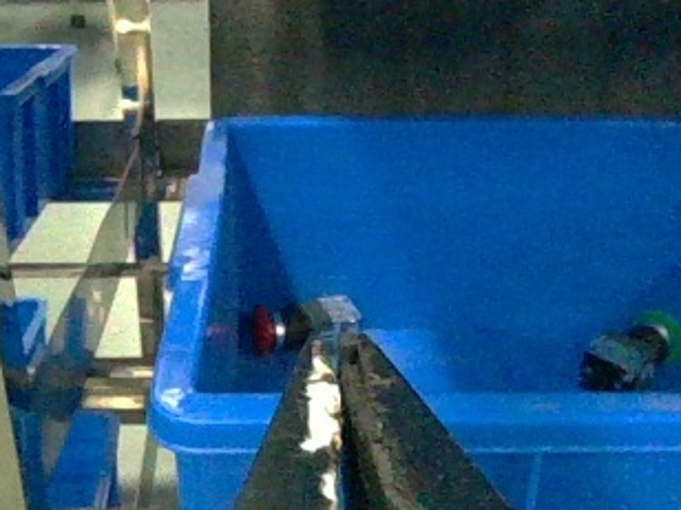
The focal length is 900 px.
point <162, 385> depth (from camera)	32.6 centimeters
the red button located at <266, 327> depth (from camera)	61.7 centimeters
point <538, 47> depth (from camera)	61.5 centimeters
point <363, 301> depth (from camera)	66.5 centimeters
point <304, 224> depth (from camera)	63.4 centimeters
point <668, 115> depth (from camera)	64.0 centimeters
